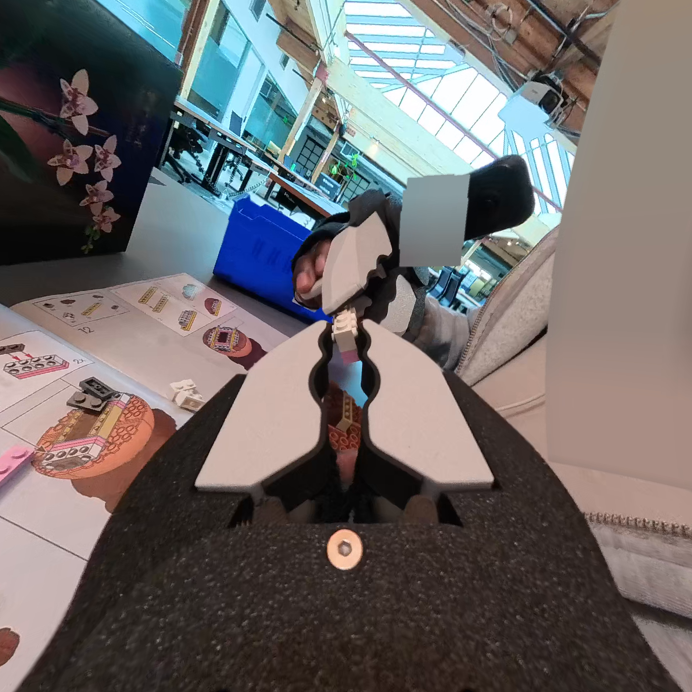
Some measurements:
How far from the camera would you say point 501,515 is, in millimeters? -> 58 millimeters.
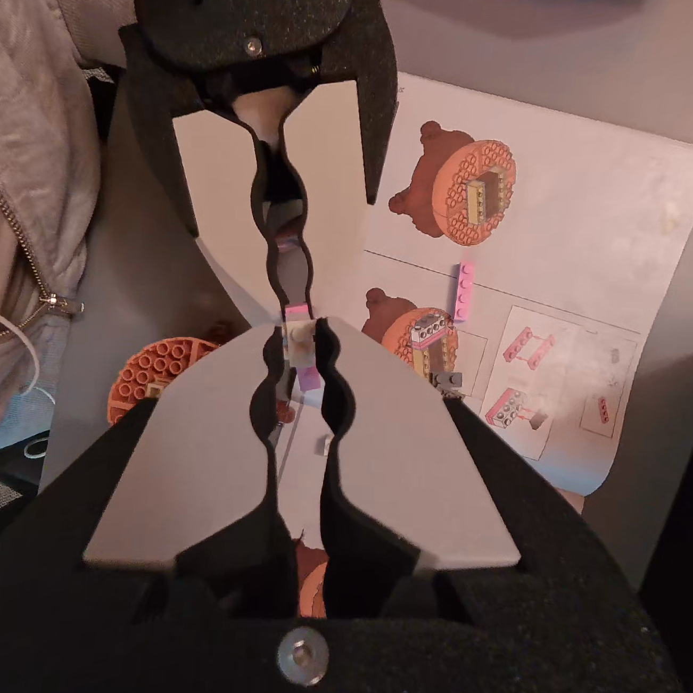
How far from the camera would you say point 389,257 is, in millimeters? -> 252 millimeters.
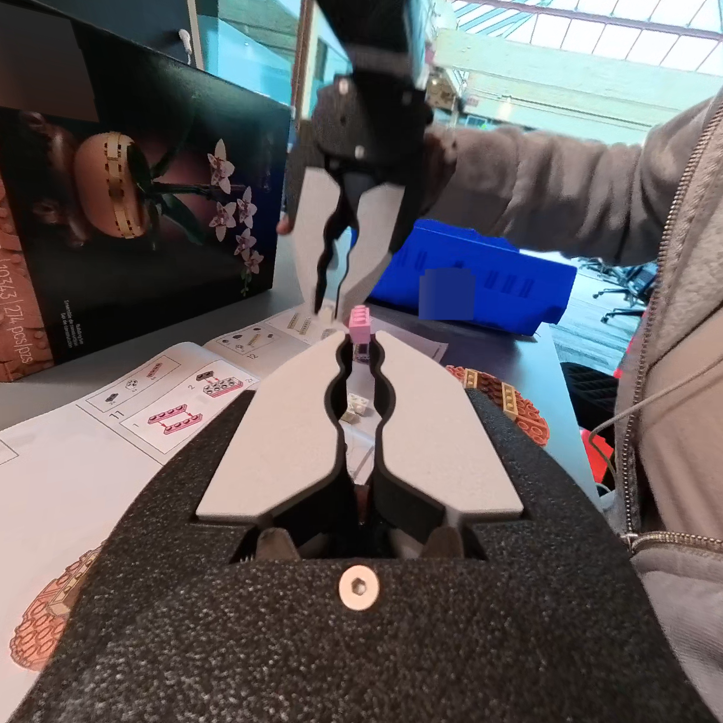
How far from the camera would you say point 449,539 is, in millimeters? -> 59 millimeters.
